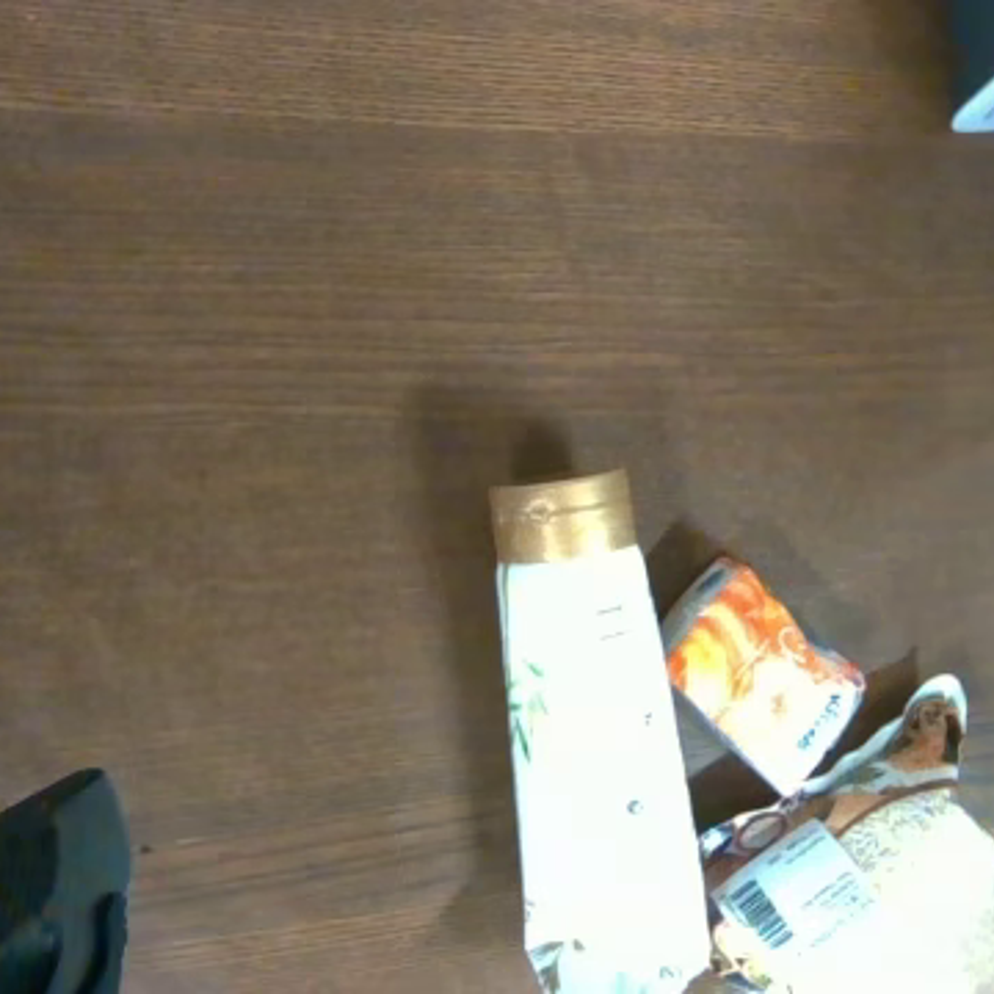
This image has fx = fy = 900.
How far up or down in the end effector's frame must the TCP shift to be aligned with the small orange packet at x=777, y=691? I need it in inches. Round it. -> 5 in down
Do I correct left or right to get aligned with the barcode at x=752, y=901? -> right
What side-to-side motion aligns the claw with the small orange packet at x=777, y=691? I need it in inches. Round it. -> 3 in to the right
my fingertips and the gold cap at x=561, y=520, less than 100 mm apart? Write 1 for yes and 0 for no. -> 0
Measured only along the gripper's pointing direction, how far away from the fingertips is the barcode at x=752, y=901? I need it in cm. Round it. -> 15 cm
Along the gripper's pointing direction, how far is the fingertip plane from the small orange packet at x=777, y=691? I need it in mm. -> 190 mm
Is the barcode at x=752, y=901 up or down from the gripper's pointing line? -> down
